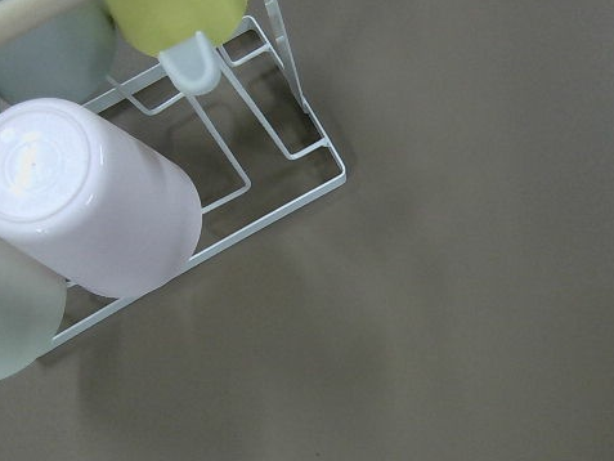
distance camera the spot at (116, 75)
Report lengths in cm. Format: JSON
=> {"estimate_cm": 41.9}
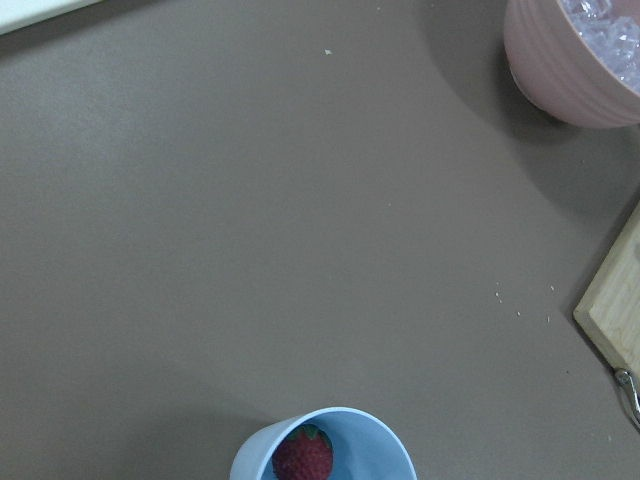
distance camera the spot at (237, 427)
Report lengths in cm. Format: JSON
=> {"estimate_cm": 26.3}
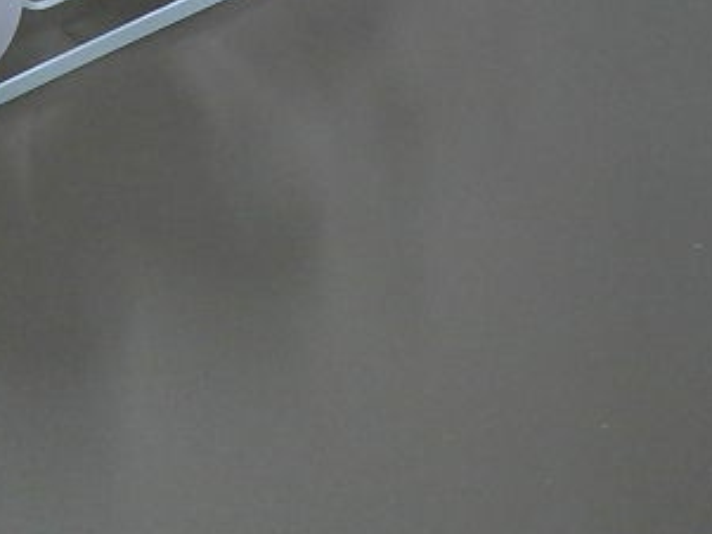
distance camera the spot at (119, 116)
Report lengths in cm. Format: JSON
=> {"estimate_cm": 46.1}
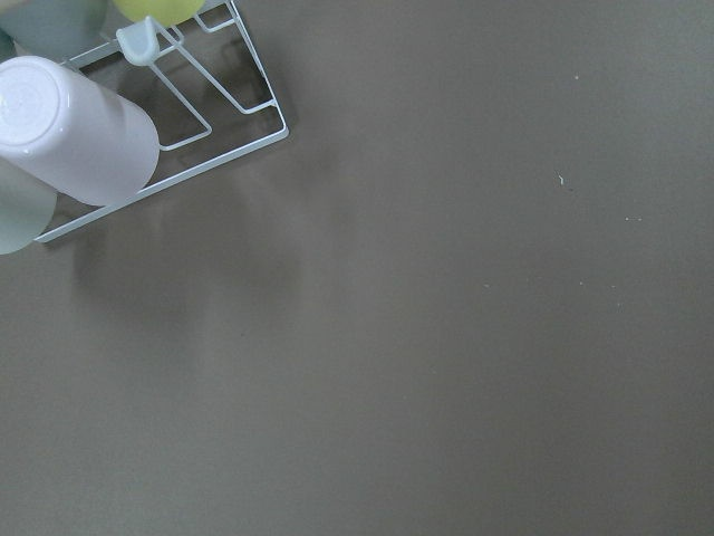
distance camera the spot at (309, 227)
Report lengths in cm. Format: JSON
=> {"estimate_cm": 42.3}
